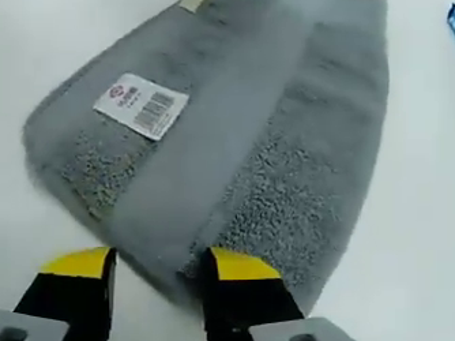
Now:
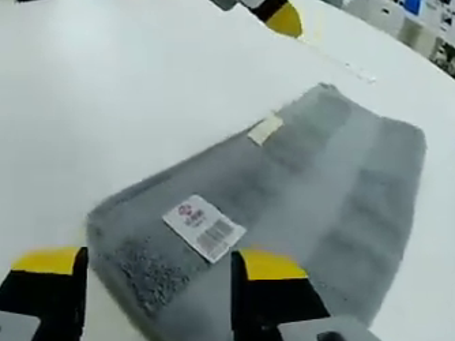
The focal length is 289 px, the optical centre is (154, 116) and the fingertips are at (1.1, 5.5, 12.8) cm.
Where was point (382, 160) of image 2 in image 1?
[340, 13]
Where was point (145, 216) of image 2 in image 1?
[77, 110]
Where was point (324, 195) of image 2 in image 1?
[278, 51]
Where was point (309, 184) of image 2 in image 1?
[258, 42]
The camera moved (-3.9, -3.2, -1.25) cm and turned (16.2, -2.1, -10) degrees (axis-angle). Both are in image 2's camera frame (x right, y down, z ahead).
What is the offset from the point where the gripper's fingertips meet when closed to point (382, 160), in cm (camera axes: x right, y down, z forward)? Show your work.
Match in image 1: (340, 13)
Lens distortion: too large to triangulate
Depth by eye ≈ 22.8 cm
Right of the camera ≈ 23.6 cm
Down from the camera ≈ 4.5 cm
From the fingertips = (right, down, depth) - fingertips = (23.6, 4.5, 22.8) - (1.1, 5.5, 12.8) = (22.5, -1.0, 10.0) cm
Would closing now pinch that exact spot? no
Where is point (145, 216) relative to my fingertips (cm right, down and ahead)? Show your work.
Match in image 1: (77, 110)
Lens distortion: small
With the camera's turn undone = (77, 110) rotated by (-16.2, 2.1, 10) degrees = (81, 180)
Disparity in x = 81 - 145 = -64 px
Pixels from centre = 81 - 154 = -73 px
Depth = (focal length * move right - pixels from centre * move ahead) / disparity = (289 * (-3.9) - (-73) * (-1.25)) / (-64) = (-1127.1 - 91.25) / (-64) = -1218.35 / (-64) = 19.0 cm
Right of the camera ≈ -0.6 cm
Down from the camera ≈ 6.9 cm
From the fingertips = (right, down, depth) - fingertips = (-0.6, 6.9, 19.0) - (1.1, 5.5, 12.8) = (-1.7, 1.4, 6.2) cm
Would closing now pinch that exact spot? no
